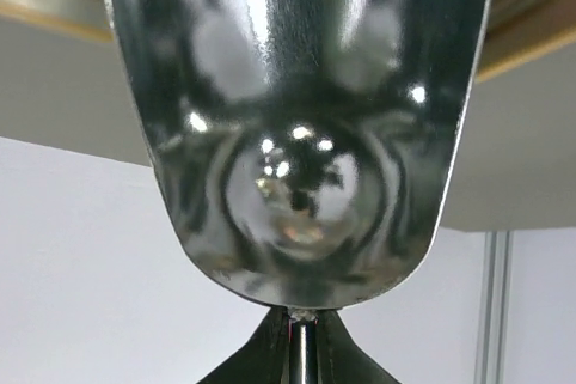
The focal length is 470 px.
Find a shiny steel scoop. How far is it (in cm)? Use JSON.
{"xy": [301, 91], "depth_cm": 7.8}
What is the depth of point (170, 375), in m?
0.504
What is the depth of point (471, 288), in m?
0.732
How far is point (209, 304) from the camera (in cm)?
52.4
